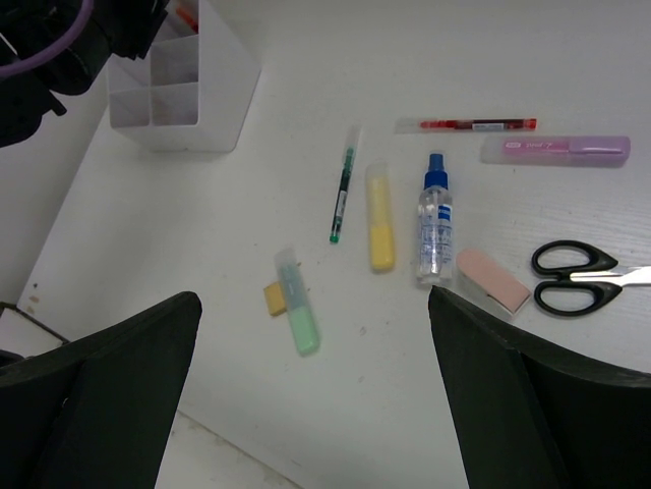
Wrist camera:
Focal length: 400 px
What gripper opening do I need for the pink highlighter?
1.0 inches
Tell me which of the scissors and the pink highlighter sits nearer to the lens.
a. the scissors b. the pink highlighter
a. the scissors
